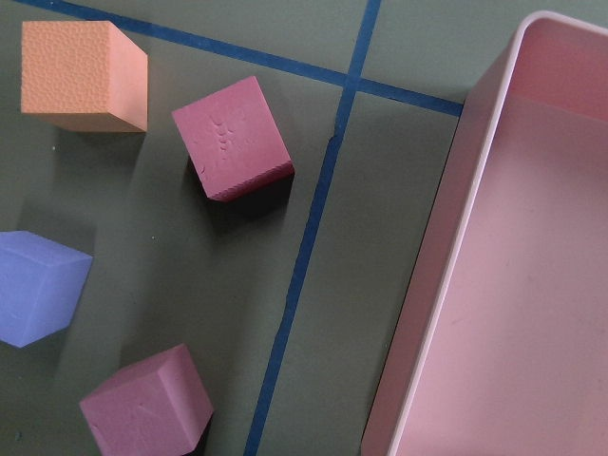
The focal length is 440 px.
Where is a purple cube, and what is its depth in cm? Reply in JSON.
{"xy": [43, 273], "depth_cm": 29.1}
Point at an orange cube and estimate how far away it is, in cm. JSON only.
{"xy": [83, 70], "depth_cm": 28.7}
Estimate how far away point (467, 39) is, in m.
0.34
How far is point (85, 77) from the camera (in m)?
0.29
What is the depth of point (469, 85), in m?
0.34
